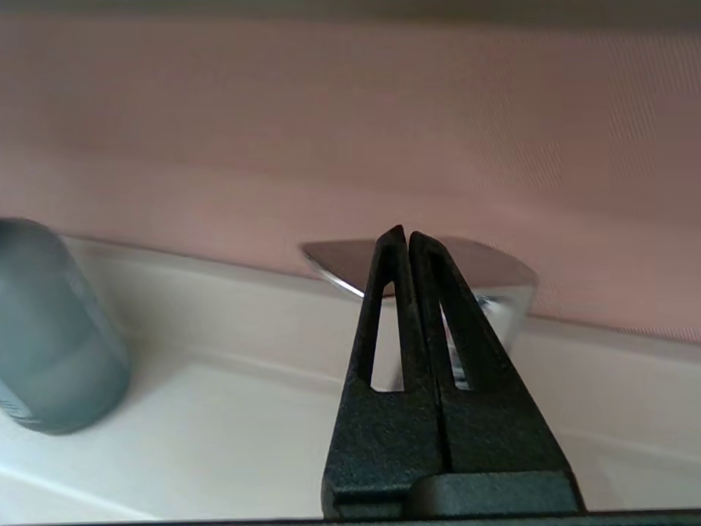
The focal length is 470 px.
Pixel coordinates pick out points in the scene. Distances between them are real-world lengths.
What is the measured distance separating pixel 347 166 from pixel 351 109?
1.14 inches

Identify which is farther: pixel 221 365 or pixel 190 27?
pixel 221 365

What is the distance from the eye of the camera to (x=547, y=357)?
0.244 meters

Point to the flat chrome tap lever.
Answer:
(485, 271)

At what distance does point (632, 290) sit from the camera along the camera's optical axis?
0.216 meters

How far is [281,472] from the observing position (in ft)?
0.909

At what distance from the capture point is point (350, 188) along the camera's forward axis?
0.789 ft

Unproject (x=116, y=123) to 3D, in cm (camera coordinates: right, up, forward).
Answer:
(-13.1, 7.8, 26.8)

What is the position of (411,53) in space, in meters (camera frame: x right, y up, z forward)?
(0.025, 0.086, 0.192)

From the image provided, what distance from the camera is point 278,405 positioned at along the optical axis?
1.018ft

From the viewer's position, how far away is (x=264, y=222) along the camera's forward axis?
27.5 cm

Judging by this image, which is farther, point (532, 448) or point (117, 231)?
point (117, 231)

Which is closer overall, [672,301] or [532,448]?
[532,448]

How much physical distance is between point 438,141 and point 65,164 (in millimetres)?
238

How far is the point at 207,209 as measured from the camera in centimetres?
28.5

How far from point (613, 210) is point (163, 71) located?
224 millimetres

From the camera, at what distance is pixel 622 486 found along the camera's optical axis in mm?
251

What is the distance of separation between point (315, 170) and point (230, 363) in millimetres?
167
